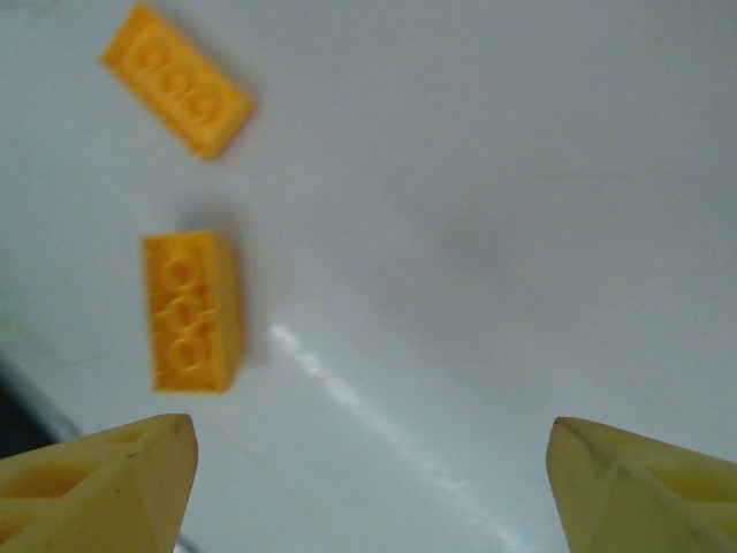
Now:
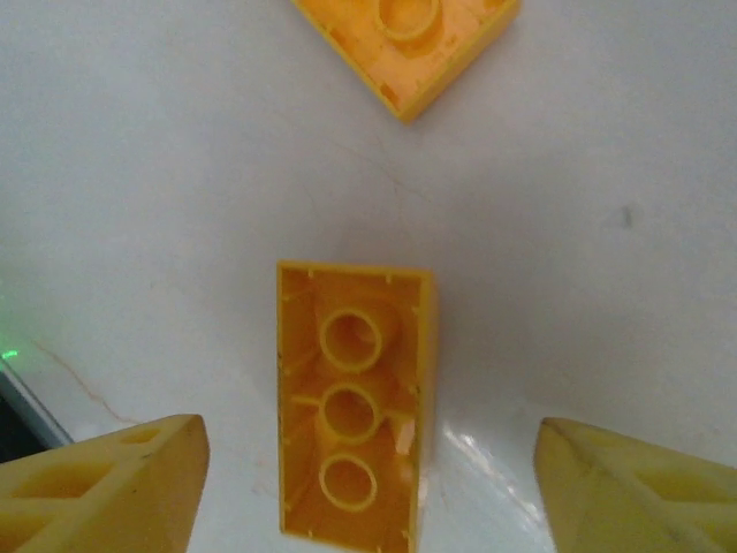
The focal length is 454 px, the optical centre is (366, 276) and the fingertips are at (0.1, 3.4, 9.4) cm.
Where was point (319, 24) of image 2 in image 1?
[157, 115]
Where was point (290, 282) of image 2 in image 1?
[148, 247]
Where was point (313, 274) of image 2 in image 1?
[160, 241]
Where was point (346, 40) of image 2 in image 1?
[173, 121]
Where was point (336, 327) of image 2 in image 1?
[173, 266]
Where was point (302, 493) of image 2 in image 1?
[168, 371]
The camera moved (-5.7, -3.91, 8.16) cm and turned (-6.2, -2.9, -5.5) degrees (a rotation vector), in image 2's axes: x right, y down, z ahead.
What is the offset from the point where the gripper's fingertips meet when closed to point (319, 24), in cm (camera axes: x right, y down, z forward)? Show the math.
In image 1: (157, 115)
Lens distortion: small
Corrected for the turn = (157, 115) rotated by (6.2, 2.9, 5.5) degrees = (194, 42)
Disparity in x = 194 − 319 = -125 px
Pixels from centre = 194 − 366 = -172 px
Depth = (focal length × move right − pixels from centre × move ahead) ÷ disparity = (454 × (-5.7) − (-172) × 8.16) ÷ (-125) = (-2587.8 − (-1403.52)) ÷ (-125) = -1184.28 ÷ (-125) = 9.5 cm
Right of the camera = (x − centre x) × depth ÷ focal length = (319 − 366) × 9.5 ÷ 454 = -1.0 cm
Down from the camera = (y − centre y) × depth ÷ focal length = (24 − 276) × 9.5 ÷ 454 = -5.3 cm
From the fingertips = (right, down, depth) − fingertips = (-1.0, -5.3, 9.5) − (0.1, 3.4, 9.4) = (-1.1, -8.7, 0.1) cm
Between the fingers? no
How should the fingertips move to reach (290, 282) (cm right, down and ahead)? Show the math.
In image 1: (148, 247)
Lens distortion: small
Corrected for the turn = (148, 247) rotated by (6.2, 2.9, 5.5) degrees = (179, 179)
Disparity in x = 179 − 290 = -111 px
Pixels from centre = 179 − 366 = -187 px
Depth = (focal length × move right − pixels from centre × move ahead) ÷ disparity = (454 × (-5.7) − (-187) × 8.16) ÷ (-111) = (-2587.8 − (-1525.92)) ÷ (-111) = -1061.88 ÷ (-111) = 9.6 cm
Right of the camera = (x − centre x) × depth ÷ focal length = (290 − 366) × 9.6 ÷ 454 = -1.6 cm
Down from the camera = (y − centre y) × depth ÷ focal length = (282 − 276) × 9.6 ÷ 454 = 0.1 cm
From the fingertips = (right, down, depth) − fingertips = (-1.6, 0.1, 9.6) − (0.1, 3.4, 9.4) = (-1.7, -3.3, 0.2) cm
Between the fingers? no
